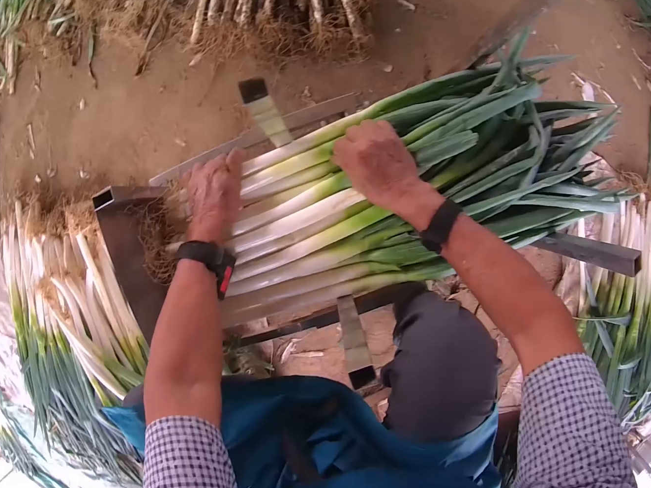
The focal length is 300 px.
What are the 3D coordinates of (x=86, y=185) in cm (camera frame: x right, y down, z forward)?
(-68.8, -15.7, 65.8)

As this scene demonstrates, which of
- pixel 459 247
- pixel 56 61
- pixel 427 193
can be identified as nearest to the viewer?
pixel 459 247

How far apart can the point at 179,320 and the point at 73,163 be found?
0.761 metres

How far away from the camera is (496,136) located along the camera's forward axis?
1.264 ft

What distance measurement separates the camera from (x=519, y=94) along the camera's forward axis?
1.133ft

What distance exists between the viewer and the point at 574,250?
329mm

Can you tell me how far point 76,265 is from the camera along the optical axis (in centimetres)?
61.5

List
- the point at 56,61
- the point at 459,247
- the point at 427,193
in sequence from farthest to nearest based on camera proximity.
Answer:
the point at 56,61
the point at 427,193
the point at 459,247

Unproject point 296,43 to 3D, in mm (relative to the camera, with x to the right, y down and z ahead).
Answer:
(-63, -464, 589)

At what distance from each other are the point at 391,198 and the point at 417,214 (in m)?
0.038

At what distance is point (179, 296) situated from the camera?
1.002ft

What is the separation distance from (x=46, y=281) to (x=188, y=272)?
68.2 cm

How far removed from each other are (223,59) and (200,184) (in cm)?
42.1

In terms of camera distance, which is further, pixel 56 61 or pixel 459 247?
pixel 56 61

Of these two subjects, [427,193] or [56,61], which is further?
[56,61]

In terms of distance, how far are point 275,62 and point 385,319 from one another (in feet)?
2.159

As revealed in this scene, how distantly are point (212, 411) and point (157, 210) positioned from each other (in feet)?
1.068

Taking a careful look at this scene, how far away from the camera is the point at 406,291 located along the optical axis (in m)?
0.499

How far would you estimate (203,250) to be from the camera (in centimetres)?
35.3

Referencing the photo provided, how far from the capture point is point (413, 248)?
42.0 centimetres

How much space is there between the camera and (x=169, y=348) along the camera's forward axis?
0.869 feet

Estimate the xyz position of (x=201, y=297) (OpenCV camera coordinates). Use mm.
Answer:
(-138, 62, 317)
